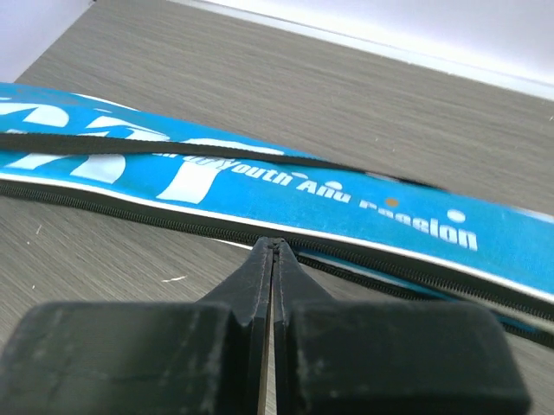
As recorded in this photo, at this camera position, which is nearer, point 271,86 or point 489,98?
point 489,98

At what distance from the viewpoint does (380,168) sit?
32.9 centimetres

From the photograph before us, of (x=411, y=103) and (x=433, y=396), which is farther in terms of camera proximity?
(x=411, y=103)

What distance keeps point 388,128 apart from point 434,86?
0.234ft

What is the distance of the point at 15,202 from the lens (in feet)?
1.326

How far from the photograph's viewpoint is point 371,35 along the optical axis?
1.309ft

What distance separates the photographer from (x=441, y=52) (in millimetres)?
368

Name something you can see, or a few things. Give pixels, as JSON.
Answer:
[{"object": "zip", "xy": [394, 278]}]

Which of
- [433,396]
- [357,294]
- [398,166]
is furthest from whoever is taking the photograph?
[398,166]

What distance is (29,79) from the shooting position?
0.501 m

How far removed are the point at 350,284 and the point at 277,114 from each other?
0.204m

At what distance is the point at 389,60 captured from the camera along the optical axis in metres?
0.382

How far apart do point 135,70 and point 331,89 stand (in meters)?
0.274

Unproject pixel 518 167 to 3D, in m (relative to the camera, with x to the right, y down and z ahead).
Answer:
(0.217, -0.036, 0.302)

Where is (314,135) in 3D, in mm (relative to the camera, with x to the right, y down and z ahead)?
(38, -76, 359)

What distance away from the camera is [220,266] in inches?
12.53

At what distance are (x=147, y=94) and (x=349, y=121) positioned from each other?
0.262 metres

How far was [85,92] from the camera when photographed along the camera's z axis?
1.520ft
